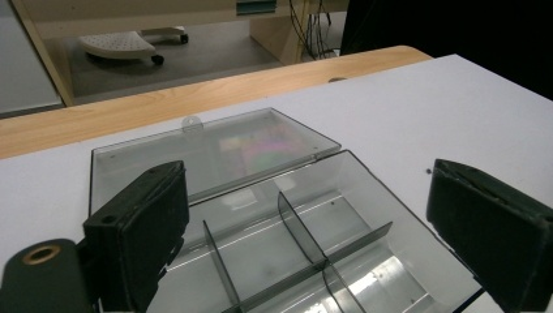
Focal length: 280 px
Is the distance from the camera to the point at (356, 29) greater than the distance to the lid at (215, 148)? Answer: yes
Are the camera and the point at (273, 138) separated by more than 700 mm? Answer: no
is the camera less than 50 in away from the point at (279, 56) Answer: no
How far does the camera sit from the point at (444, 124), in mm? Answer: 344 mm or so.
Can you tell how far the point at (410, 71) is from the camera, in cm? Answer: About 44.4 cm from the camera.
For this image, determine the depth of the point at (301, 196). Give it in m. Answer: Maybe 0.234 m.
